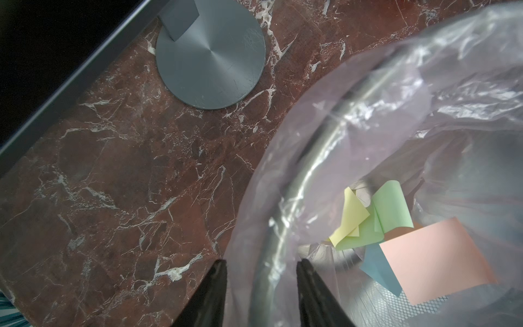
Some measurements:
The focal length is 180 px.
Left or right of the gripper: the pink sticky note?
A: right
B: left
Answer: A
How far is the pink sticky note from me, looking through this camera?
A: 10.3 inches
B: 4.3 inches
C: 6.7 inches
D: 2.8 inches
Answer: C
